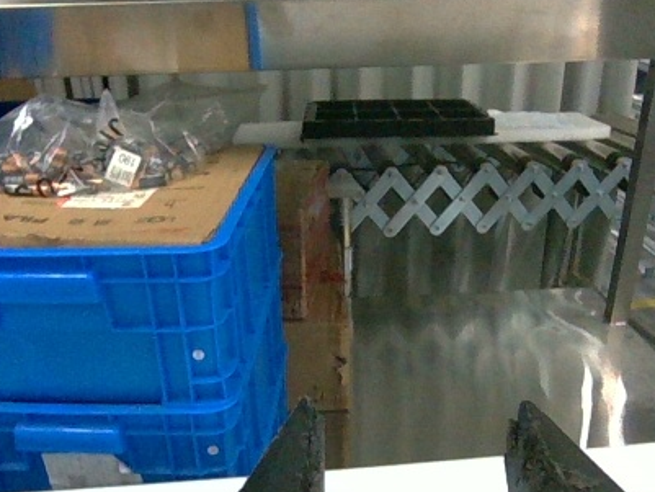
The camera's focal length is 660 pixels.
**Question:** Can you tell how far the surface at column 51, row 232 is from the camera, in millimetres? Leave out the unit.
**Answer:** 615

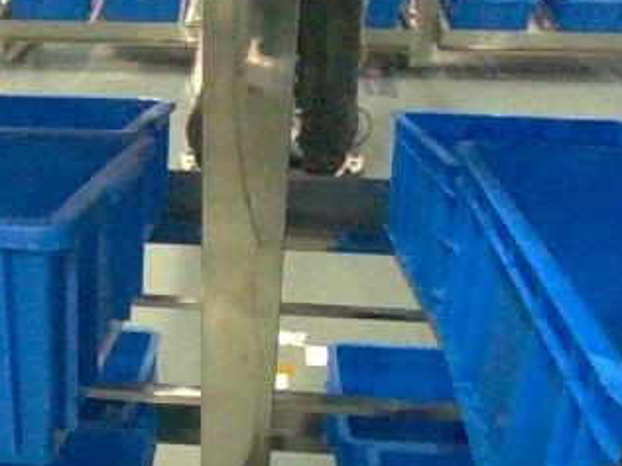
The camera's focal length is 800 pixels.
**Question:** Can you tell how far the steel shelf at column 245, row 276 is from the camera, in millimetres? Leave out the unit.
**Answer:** 377

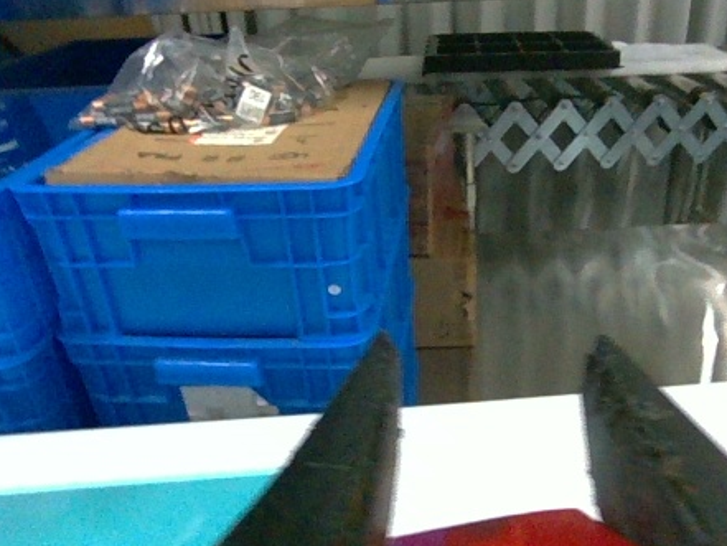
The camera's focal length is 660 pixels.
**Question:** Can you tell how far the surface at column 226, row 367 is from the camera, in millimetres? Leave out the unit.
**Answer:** 652

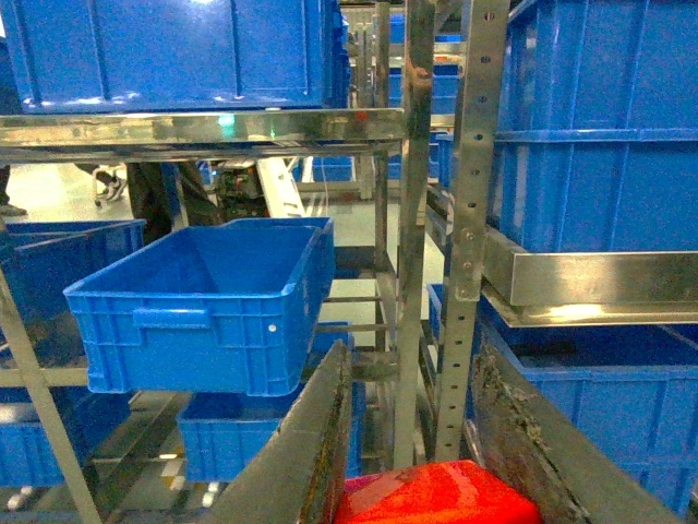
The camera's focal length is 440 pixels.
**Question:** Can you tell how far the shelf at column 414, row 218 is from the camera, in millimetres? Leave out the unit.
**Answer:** 649

